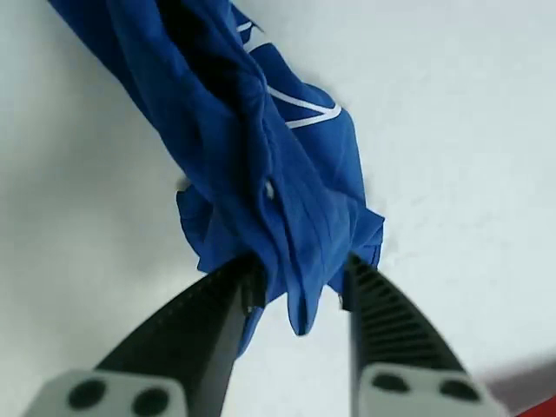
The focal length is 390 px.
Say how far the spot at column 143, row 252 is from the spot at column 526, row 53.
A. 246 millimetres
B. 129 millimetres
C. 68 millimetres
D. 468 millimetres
A
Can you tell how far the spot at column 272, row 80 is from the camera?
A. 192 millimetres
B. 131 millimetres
A
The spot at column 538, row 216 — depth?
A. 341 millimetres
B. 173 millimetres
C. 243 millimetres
C
